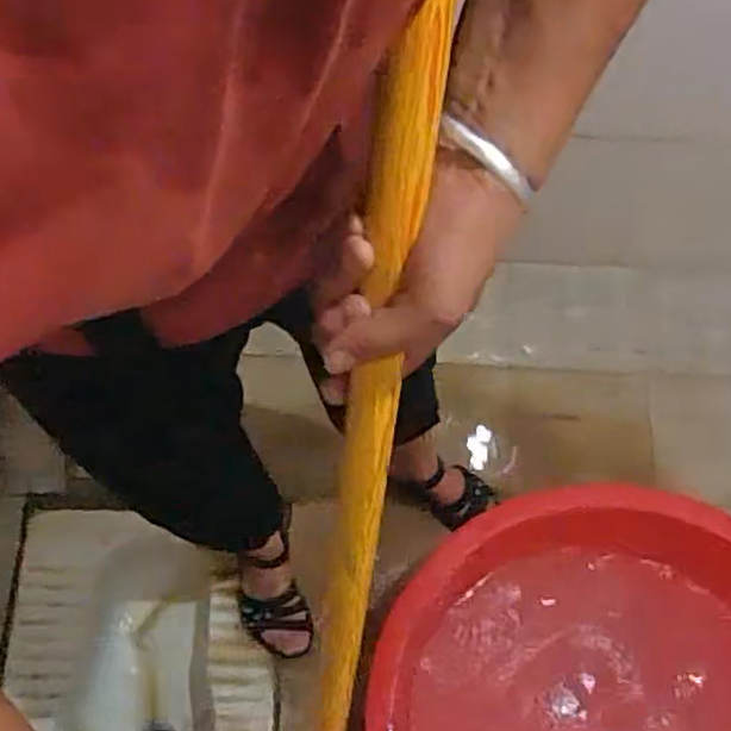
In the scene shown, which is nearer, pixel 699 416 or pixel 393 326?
pixel 393 326

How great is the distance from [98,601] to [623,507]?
0.893m

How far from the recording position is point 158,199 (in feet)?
0.759

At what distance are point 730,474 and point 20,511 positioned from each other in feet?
3.985

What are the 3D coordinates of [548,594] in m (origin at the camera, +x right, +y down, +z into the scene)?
(0.293, 0.374, 1.199)

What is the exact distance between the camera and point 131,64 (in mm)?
199

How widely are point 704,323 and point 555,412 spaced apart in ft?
1.153

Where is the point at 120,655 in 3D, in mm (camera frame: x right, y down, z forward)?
(-407, 492, 1230)

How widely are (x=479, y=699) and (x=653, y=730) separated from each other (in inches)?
10.31

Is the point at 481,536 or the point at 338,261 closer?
the point at 338,261

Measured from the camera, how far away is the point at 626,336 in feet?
4.860

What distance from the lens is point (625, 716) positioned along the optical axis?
3.609ft

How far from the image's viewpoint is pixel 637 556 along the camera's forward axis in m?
1.240

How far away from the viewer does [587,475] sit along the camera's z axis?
1351mm

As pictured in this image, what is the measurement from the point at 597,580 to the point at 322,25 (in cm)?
114.1

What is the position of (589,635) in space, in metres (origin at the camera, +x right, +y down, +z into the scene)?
(0.355, 0.432, 1.172)

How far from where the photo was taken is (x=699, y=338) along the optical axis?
4.937 ft

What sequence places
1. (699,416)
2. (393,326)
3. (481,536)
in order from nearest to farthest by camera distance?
(393,326) < (481,536) < (699,416)

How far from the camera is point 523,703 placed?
3.638 feet

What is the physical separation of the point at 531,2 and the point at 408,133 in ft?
0.229

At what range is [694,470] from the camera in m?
1.397

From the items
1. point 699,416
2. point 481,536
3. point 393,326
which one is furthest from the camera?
point 699,416
